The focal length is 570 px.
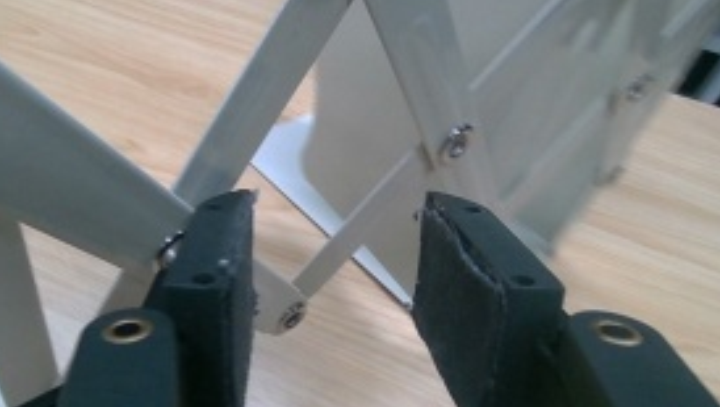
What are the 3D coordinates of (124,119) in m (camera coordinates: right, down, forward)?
(-0.116, -0.042, 0.271)

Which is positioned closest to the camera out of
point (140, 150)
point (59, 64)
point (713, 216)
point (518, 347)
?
point (518, 347)

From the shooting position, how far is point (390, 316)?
220 millimetres

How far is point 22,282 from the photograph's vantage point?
10.4 cm

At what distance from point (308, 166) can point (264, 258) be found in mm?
54

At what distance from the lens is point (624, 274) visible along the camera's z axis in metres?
0.271

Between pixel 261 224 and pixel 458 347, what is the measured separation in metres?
0.161

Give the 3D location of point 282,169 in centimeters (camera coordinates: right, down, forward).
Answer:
(-3.7, -1.6, 26.8)

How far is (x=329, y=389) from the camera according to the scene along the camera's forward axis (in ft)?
0.628

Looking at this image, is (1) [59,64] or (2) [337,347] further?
(1) [59,64]

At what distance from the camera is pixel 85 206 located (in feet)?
0.290

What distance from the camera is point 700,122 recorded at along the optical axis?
0.404 m

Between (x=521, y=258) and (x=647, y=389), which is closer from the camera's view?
(x=647, y=389)

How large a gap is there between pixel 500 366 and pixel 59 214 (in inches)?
2.94

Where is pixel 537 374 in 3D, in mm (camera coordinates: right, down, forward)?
(24, 23, 80)

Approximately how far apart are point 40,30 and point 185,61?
0.086 m

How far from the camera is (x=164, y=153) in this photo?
0.259 m

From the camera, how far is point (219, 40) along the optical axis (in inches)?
13.59

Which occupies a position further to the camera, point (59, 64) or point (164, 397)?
point (59, 64)

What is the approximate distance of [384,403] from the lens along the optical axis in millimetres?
193

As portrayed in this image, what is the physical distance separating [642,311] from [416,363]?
0.364 ft

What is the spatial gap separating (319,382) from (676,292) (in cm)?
17.4

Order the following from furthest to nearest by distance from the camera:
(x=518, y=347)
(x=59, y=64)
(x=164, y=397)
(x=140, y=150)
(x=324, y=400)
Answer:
(x=59, y=64)
(x=140, y=150)
(x=324, y=400)
(x=518, y=347)
(x=164, y=397)
